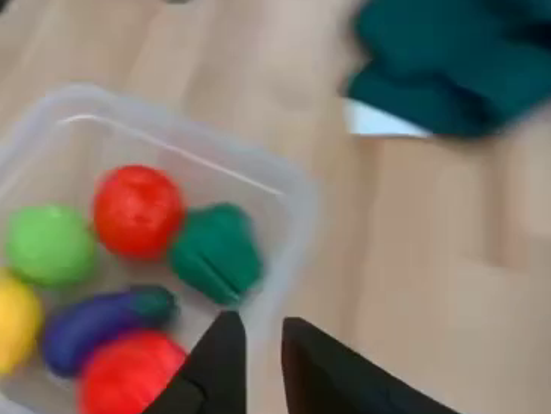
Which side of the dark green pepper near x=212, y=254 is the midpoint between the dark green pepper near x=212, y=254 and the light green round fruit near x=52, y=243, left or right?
Left
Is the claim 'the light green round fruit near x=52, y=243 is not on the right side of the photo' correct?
Yes
